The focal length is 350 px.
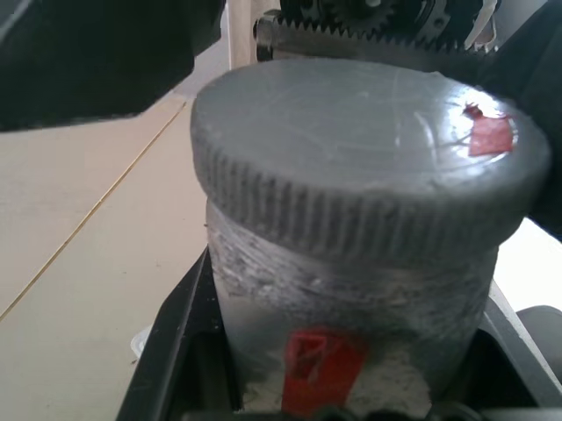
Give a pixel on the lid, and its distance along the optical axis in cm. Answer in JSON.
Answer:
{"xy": [369, 149], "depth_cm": 5.3}

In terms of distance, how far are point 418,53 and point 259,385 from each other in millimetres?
78

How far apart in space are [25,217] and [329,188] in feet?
1.341

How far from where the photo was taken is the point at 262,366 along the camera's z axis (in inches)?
2.38

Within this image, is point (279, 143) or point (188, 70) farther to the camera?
point (188, 70)

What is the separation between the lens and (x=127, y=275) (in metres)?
0.291

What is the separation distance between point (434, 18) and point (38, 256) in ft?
1.156

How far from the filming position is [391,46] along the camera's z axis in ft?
0.260

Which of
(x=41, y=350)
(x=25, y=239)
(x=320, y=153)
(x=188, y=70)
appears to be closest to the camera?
(x=320, y=153)

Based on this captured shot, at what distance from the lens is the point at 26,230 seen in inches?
13.15

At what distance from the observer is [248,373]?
63mm

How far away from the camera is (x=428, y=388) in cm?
6.2

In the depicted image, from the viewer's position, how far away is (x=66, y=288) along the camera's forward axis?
0.909 feet

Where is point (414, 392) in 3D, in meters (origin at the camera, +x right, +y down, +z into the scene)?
(0.024, 0.033, 0.062)

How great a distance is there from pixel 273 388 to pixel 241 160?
41mm

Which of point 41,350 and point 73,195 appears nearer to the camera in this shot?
point 41,350

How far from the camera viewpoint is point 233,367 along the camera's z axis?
0.065 meters

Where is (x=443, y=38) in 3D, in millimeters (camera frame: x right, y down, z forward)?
(36, -39, 76)

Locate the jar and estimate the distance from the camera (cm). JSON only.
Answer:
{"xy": [350, 290], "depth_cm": 5.5}
